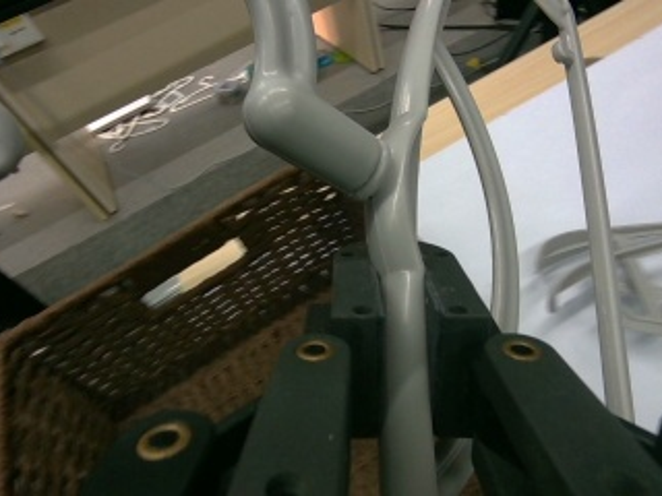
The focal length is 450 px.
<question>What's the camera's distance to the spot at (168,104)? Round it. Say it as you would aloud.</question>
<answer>Seven feet.</answer>
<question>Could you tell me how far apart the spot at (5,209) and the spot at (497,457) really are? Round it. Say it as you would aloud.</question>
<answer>Eight feet.</answer>
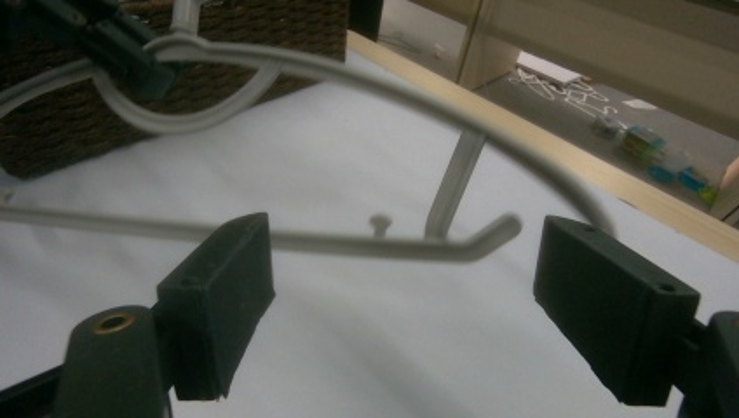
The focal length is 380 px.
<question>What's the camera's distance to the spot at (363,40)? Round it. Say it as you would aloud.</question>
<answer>Two feet.</answer>
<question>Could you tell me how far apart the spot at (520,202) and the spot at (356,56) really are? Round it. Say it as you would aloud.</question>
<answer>One foot.</answer>
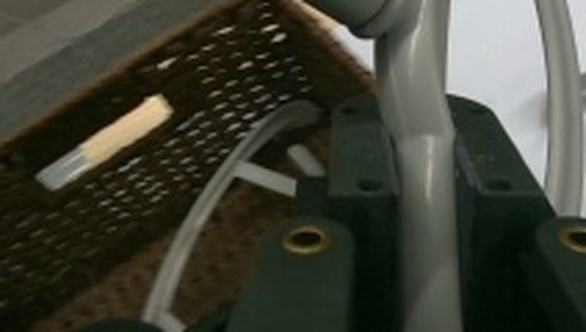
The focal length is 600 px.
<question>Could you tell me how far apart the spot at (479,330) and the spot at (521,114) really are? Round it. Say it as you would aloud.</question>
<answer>One foot.</answer>
